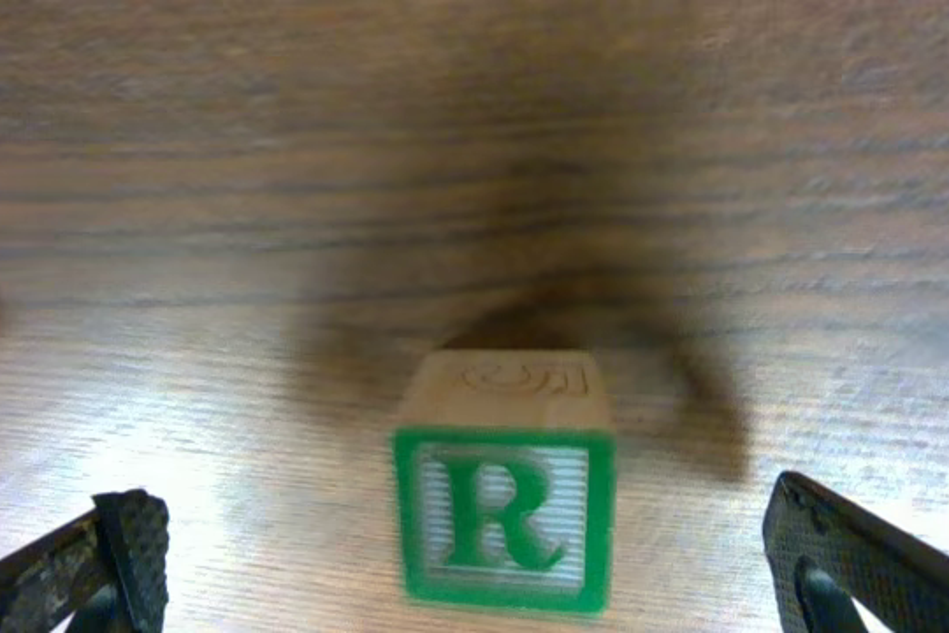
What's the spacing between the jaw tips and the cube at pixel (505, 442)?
2.7 cm.
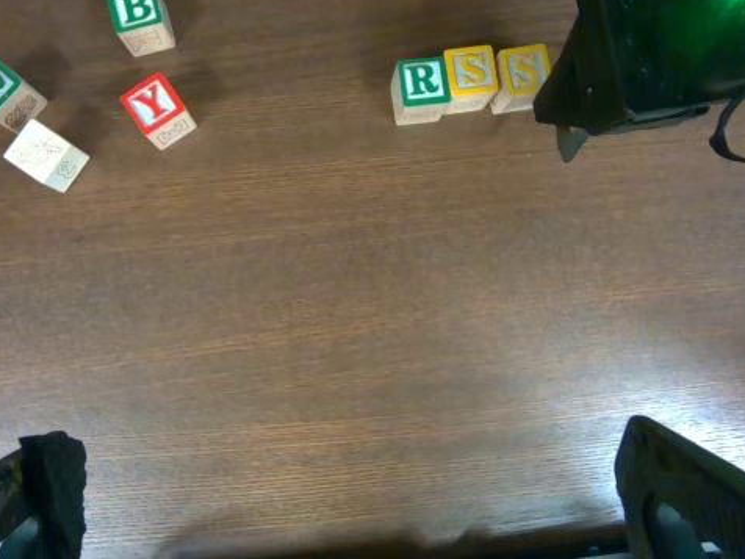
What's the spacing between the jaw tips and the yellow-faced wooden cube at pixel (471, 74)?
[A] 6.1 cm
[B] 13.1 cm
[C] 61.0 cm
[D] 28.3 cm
[D] 28.3 cm
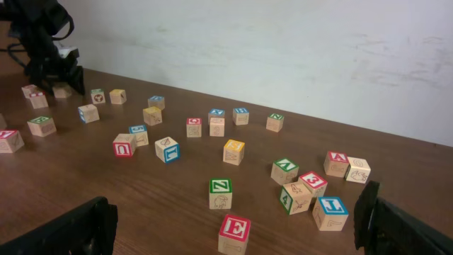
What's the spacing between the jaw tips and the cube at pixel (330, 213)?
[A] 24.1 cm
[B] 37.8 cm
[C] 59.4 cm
[A] 24.1 cm
